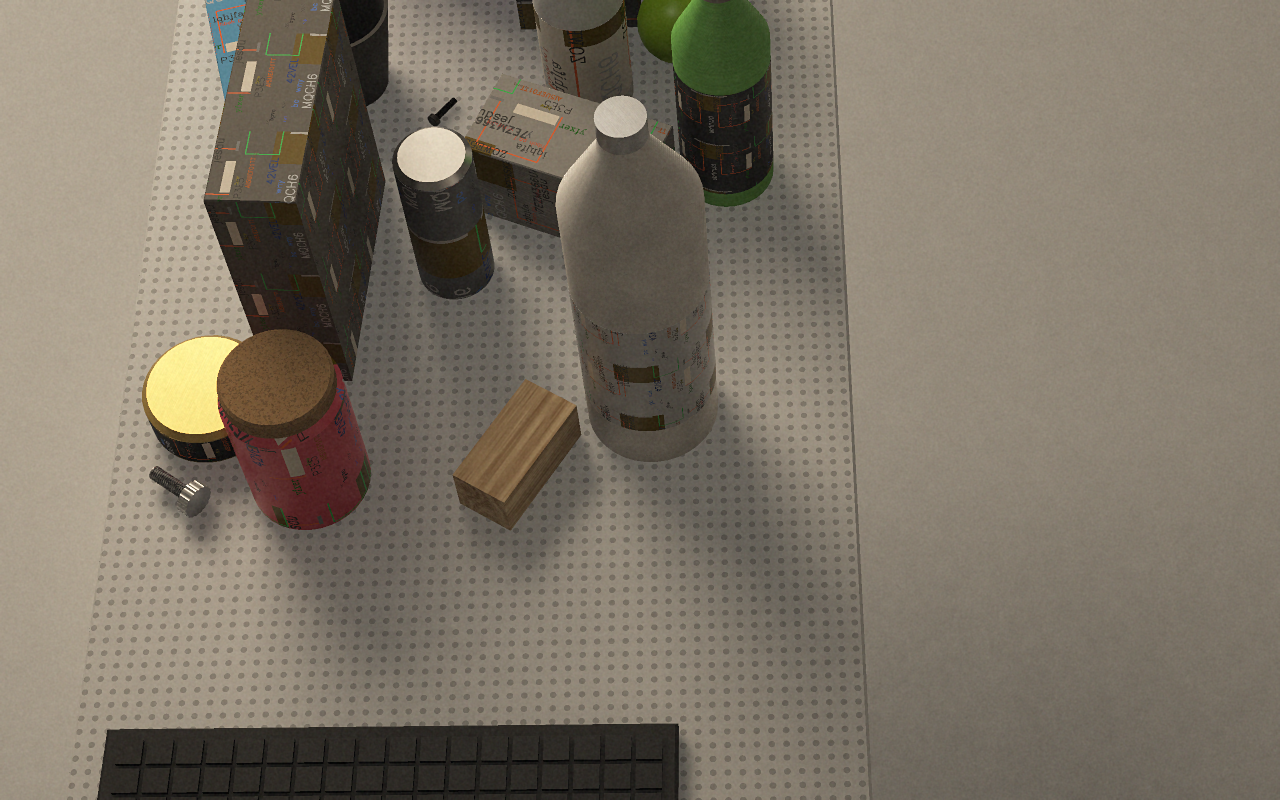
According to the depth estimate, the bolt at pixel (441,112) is 5.6 ft from the camera.
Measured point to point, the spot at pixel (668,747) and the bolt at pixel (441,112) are 1.8 ft apart.
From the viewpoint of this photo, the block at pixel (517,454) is 5.0 ft away.
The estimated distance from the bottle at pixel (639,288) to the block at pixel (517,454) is 0.6 ft.
